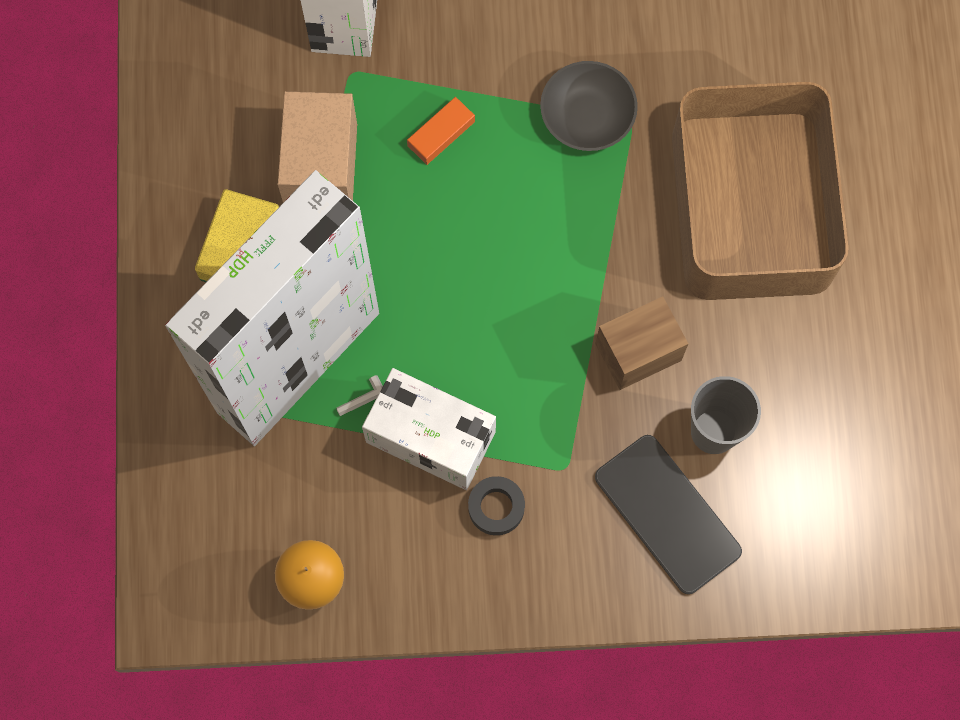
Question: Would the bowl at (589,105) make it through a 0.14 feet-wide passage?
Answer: nope

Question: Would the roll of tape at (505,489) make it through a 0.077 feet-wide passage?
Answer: nope

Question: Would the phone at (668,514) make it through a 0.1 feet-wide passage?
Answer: nope

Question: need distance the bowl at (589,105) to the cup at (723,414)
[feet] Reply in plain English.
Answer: ~1.2 feet

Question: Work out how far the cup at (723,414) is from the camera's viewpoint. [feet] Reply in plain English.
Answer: Roughly 6.0 feet from the viewpoint.

